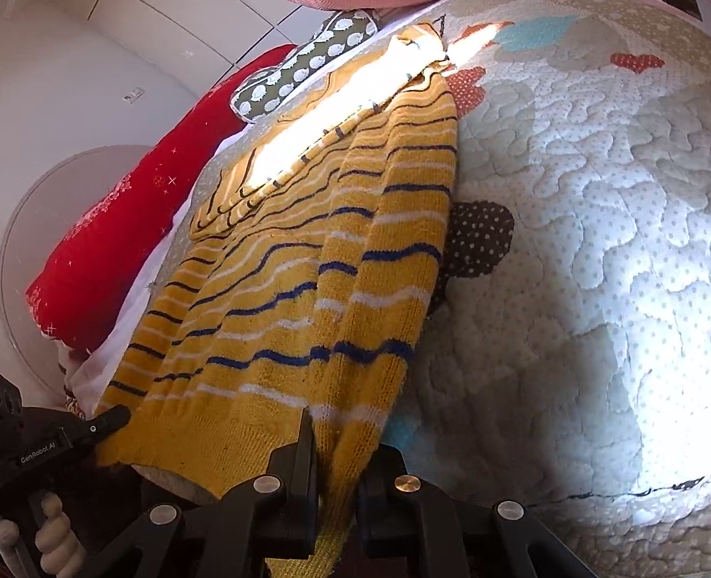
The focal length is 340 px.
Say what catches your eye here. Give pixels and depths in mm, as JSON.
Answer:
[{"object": "bed", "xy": [609, 281], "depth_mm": 97}]

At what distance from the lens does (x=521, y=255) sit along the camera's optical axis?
12.7 centimetres

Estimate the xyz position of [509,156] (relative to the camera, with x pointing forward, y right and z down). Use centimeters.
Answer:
(16.2, 8.5, -7.5)

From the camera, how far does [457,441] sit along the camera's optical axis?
11.7 cm

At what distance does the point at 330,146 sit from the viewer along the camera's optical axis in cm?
30.6

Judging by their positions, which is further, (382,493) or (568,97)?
(568,97)

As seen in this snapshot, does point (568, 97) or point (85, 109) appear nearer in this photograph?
point (568, 97)

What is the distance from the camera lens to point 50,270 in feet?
2.157

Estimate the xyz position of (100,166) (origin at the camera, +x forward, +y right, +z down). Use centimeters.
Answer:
(138.0, -137.6, -73.5)

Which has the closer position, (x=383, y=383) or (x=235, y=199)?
(x=383, y=383)

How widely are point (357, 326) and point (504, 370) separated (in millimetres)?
58

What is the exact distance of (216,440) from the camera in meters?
0.155

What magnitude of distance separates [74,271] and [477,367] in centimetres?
92.8

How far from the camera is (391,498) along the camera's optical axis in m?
0.072

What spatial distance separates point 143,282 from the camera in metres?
0.713

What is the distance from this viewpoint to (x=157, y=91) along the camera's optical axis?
1.833m

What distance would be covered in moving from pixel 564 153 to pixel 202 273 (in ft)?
1.114

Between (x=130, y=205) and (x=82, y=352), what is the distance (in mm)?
427
